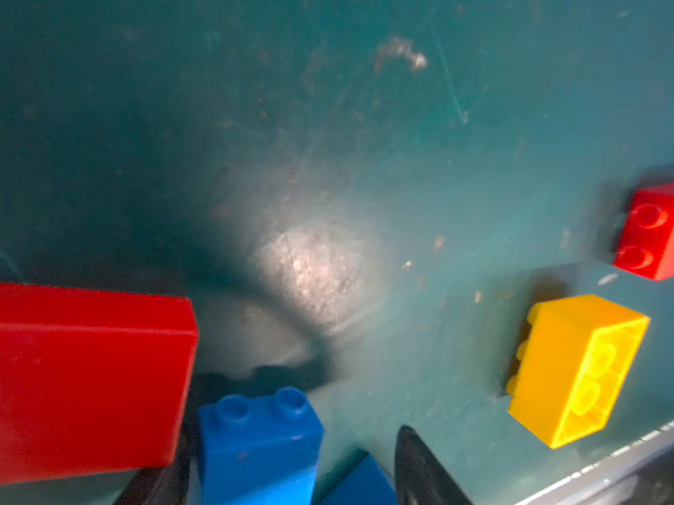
Quick one, camera's view: which side of the red brick at pixel (61, 385) is farther from the gripper, left or right?
Answer:
left
From the camera's perspective, if the gripper moves sideways to knock the red brick at pixel (61, 385) aside, is the gripper side closest to the red brick at pixel (61, 385) its right or left?
Answer:
left
